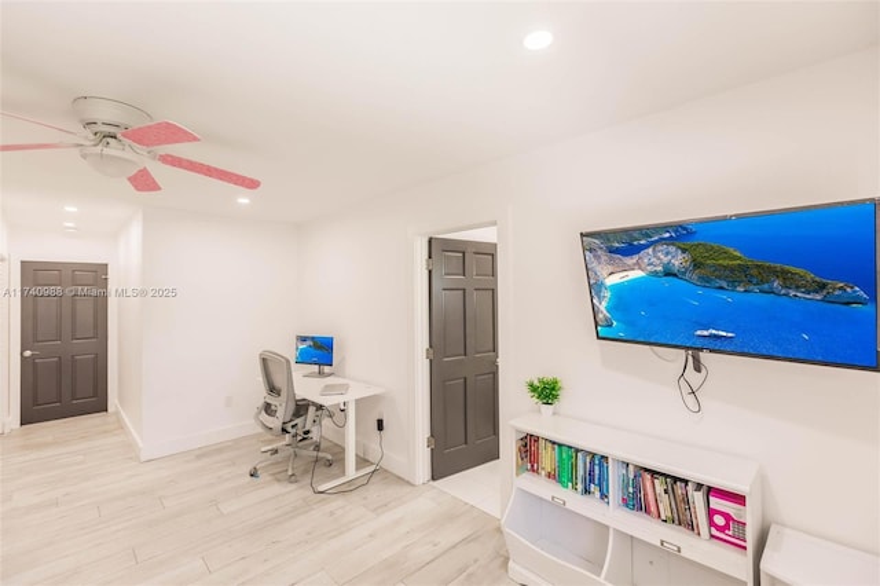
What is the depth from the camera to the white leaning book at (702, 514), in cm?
162.7
